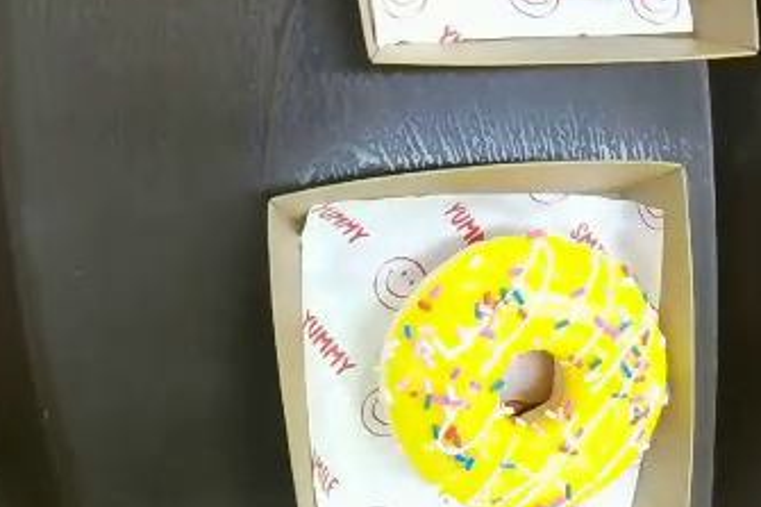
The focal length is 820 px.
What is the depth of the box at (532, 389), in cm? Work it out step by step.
True size ≈ 13.5 cm
Opposite edges: (284, 414), (693, 373)
Apparent size = √((693 - 284)² + (414 - 373)²) = 411 px
Distance from the camera = focal length × true size / apparent size = 820 × 13.5 / 411 = 26.9 cm
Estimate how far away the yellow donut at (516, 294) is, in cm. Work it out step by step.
True size ≈ 9.1 cm
Opposite edges: (409, 458), (641, 291)
Apparent size = √((641 - 409)² + (458 - 291)²) = 286 px
Distance from the camera = focal length × true size / apparent size = 820 × 9.1 / 286 = 26.1 cm
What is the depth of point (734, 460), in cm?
30.2
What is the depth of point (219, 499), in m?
0.286
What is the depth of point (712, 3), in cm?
25.0
